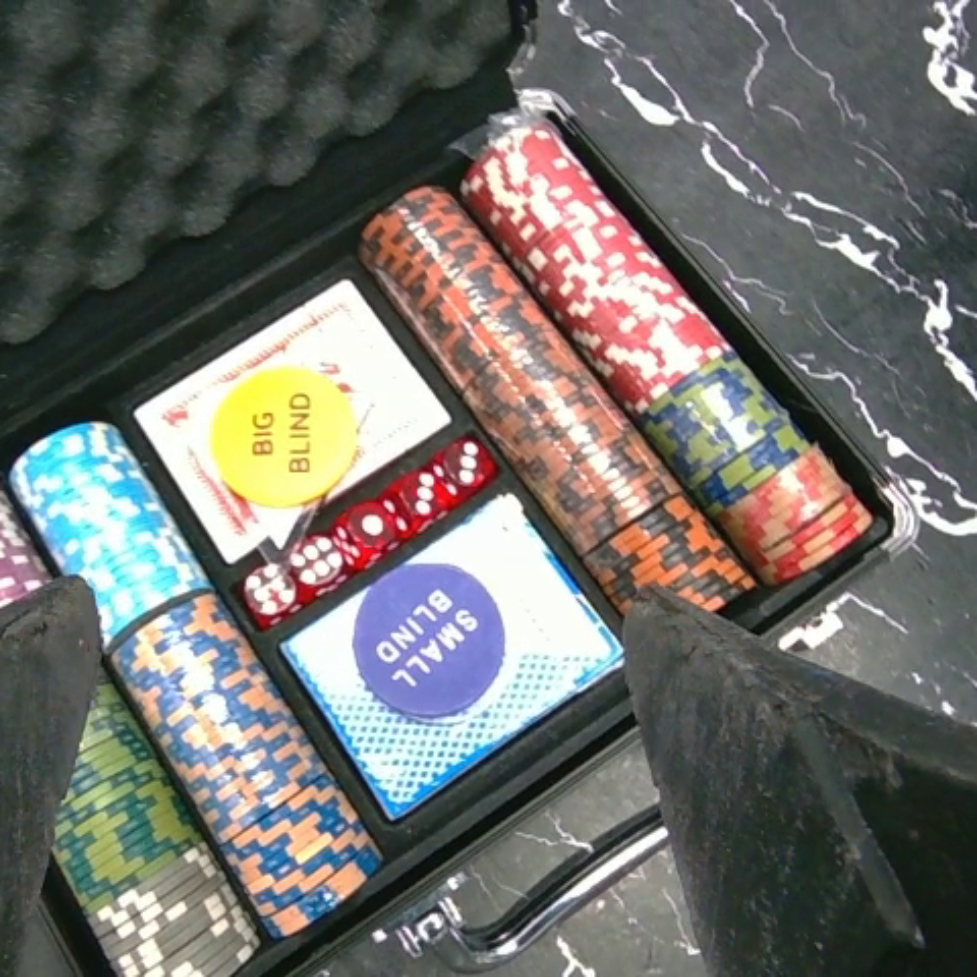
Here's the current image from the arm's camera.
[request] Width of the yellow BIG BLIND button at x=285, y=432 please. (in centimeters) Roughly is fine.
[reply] 5 cm
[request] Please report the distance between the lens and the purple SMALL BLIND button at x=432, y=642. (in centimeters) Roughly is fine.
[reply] 27 cm
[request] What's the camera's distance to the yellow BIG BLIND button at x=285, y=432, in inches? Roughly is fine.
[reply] 11 in
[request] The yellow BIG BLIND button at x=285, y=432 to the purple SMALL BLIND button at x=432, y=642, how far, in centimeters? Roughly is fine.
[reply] 8 cm
